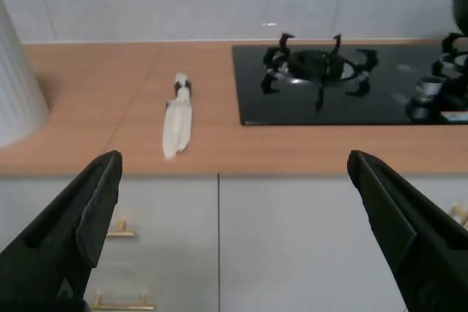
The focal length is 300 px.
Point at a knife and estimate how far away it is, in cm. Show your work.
Location: (176, 122)
Edges: (164, 115), (192, 117)
Span in the image = sqrt((192 - 164)**2 + (117 - 115)**2) = 28 px
Real span ~ 4.6 cm
Distance from the camera = focal length * real span / span in the image = 300 * 4.6 / 28 = 49.3 cm
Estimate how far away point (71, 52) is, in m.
0.785
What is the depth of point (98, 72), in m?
0.670
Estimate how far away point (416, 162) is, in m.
0.401
